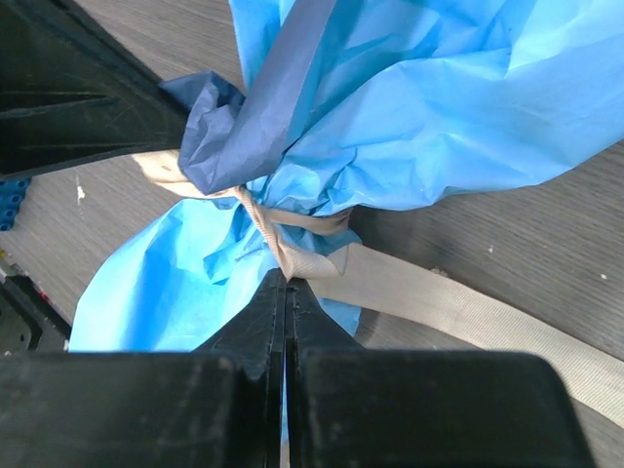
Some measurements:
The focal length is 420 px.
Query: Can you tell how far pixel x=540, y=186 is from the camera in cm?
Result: 19.1 centimetres.
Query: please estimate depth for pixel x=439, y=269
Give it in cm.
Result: 21.1 centimetres.
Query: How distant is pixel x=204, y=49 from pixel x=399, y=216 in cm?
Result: 17.0 centimetres.
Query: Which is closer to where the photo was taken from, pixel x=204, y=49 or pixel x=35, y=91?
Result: Pixel x=35, y=91.
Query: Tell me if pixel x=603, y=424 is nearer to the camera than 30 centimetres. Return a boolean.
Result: True
